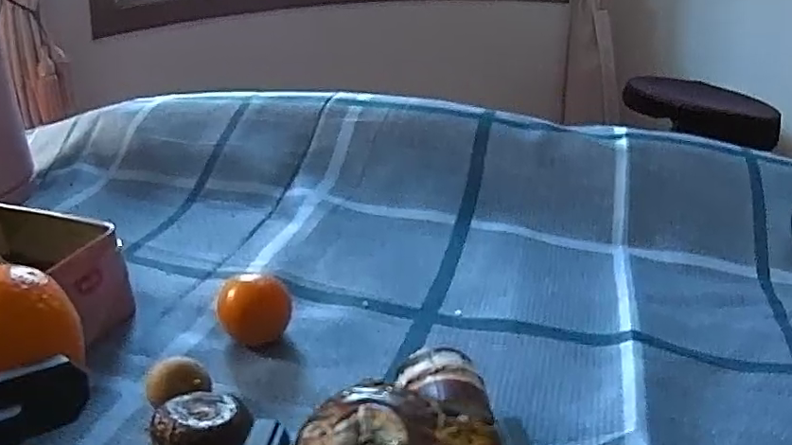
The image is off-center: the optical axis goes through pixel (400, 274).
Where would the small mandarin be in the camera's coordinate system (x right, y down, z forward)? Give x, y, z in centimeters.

(-6.0, 1.0, 26.1)

